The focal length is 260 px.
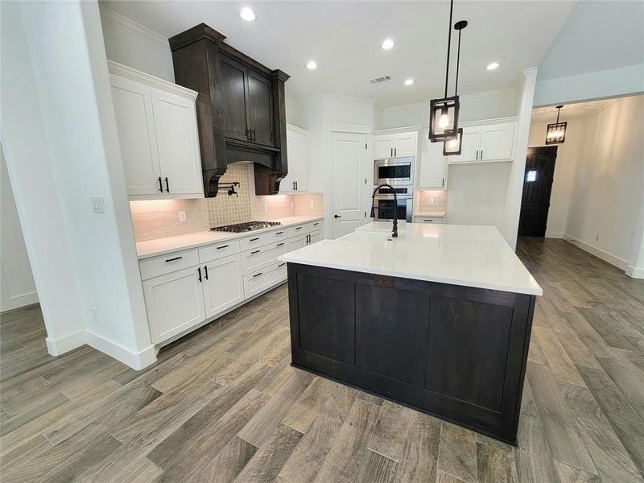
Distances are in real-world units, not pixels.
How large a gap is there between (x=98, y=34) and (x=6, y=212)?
3050mm

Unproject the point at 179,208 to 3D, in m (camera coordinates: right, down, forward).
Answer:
(-1.63, -0.38, 3.02)

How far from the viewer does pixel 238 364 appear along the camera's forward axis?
7.39 ft

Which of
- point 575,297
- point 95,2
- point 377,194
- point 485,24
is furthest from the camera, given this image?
point 377,194

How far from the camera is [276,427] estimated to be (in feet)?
5.38

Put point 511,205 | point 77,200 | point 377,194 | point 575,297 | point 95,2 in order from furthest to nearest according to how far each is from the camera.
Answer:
point 377,194 > point 511,205 > point 575,297 > point 77,200 > point 95,2

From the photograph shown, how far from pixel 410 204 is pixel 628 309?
2980 mm

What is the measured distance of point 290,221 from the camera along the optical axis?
4.21 metres

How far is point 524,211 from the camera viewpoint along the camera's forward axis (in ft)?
24.2

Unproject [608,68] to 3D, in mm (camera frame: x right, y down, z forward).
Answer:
(3837, -2320, 3539)

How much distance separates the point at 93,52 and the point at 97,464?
8.44 ft

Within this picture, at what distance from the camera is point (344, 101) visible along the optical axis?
15.0ft

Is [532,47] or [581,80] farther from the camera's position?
[581,80]

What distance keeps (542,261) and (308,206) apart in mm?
4568

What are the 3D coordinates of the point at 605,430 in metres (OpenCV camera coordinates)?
(1.68, 1.12, 1.57)

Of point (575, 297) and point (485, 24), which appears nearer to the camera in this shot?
point (485, 24)

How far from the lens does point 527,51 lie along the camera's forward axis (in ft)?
10.5

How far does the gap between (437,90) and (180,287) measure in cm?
475

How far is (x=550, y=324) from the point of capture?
2766 millimetres

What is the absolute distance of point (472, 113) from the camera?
470 cm

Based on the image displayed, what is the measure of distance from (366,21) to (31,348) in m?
4.51

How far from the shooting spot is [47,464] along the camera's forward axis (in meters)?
1.46

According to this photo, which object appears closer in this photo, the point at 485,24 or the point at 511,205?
the point at 485,24
